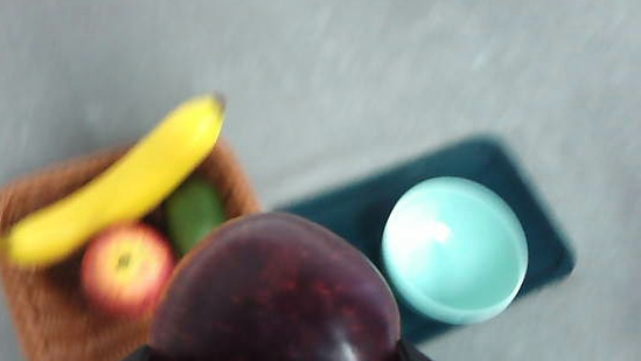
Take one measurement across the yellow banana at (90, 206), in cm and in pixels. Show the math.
Real size ≈ 18.7 cm
Opposite edges: (6, 260), (224, 121)
Size in the image = √((224 - 6)² + (260 - 121)²) = 259 px
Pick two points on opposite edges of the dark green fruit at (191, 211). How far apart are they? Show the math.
Real size ≈ 5.2 cm
Opposite edges: (167, 232), (216, 191)
Size in the image = √((216 - 167)² + (232 - 191)²) = 64 px
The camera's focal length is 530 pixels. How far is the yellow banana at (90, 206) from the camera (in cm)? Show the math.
Depth = focal length × real size / size in the image = 530 × 18.7 / 259 = 38.3 cm
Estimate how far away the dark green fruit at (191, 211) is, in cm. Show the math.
Depth = focal length × real size / size in the image = 530 × 5.2 / 64 = 43.1 cm
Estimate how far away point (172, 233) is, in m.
0.420
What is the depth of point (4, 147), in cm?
49.0
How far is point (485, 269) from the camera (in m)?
0.474
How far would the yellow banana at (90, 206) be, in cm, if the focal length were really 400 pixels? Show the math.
Depth = focal length × real size / size in the image = 400 × 18.7 / 259 = 28.9 cm
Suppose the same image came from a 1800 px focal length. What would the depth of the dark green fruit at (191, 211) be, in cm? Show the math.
Depth = focal length × real size / size in the image = 1800 × 5.2 / 64 = 146.2 cm
